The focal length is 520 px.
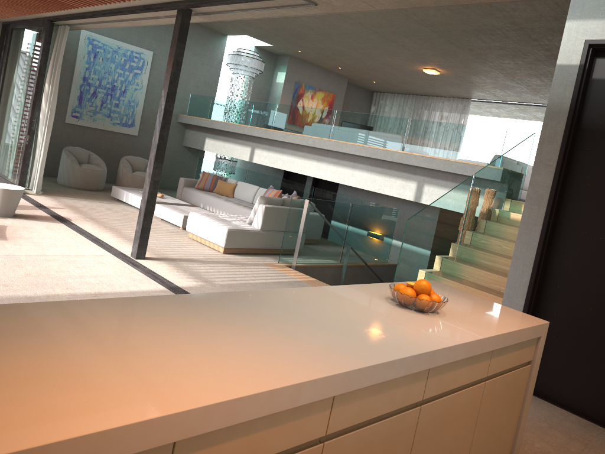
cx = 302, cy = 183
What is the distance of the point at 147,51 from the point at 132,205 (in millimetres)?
4398

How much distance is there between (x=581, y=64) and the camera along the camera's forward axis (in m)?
4.32

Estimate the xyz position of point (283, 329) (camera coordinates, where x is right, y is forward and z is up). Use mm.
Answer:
(-72, 2009, -563)

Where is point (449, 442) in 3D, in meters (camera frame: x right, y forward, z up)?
(0.69, 2.44, -1.21)

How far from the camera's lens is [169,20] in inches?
269

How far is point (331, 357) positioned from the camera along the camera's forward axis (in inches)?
71.8

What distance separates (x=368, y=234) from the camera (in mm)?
8826

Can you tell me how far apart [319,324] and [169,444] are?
955 millimetres

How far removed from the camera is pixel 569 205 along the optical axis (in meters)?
4.41

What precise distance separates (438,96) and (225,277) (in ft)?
40.7

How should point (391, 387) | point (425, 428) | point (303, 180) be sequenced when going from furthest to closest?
1. point (303, 180)
2. point (425, 428)
3. point (391, 387)

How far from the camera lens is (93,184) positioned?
10593mm

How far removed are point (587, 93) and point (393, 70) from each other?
9.84m

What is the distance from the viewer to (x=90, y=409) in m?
1.20

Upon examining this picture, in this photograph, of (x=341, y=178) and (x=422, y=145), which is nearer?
(x=422, y=145)

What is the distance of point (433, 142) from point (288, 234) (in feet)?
9.28

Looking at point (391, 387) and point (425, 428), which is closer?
point (391, 387)

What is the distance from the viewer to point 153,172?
602cm

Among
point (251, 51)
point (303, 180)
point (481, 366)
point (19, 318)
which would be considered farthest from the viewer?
point (251, 51)

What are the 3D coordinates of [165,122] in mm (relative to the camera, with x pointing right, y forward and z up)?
(-1575, 6012, 703)

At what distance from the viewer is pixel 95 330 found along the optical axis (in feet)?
5.39

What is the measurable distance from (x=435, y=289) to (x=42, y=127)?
8083 millimetres

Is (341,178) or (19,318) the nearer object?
(19,318)
